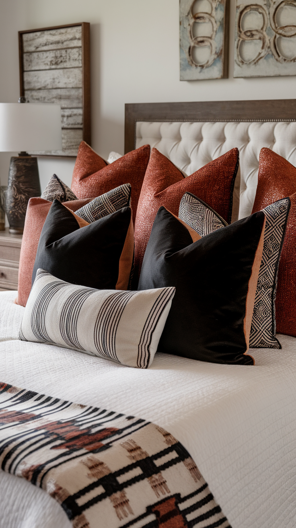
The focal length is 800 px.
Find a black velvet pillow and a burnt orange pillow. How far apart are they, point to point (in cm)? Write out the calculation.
Black velvet pillow: pixel (206, 286), depth ≈ 275.1 cm
Burnt orange pillow: pixel (173, 191), depth ≈ 333.6 cm
Offset across the image ≈ 38.9 cm
Depth offset = 333.6 - 275.1 = 58.5 cm
Distance = √(offset across the image² + depth offset²) = √(38.9² + 58.5²) = 70.3 cm
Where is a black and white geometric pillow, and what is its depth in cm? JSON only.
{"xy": [267, 264], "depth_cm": 292.8}
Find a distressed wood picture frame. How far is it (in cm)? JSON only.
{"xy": [59, 78], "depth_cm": 482.7}
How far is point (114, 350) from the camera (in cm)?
276.1
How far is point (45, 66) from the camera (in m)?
4.897
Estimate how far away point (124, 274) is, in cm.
317.7
